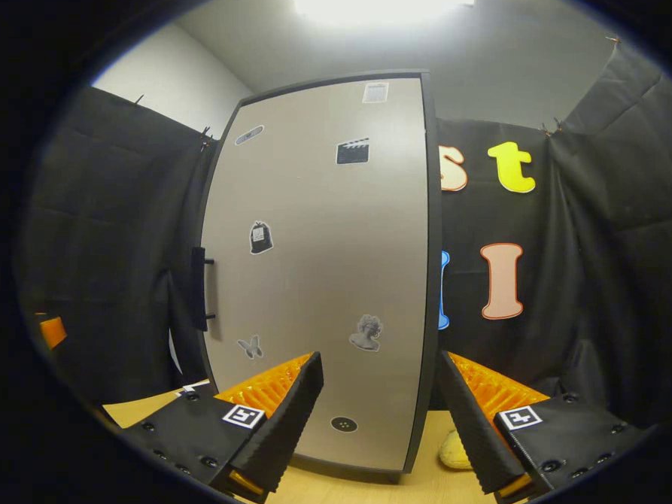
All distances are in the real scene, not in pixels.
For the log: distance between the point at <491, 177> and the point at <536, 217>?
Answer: ~10.0in.
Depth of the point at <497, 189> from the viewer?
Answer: ~27.0in.
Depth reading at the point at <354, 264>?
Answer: ~11.2in.
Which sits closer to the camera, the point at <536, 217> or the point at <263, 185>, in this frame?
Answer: The point at <263, 185>.
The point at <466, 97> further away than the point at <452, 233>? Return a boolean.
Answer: True
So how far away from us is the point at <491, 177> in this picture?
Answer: ~27.2in.
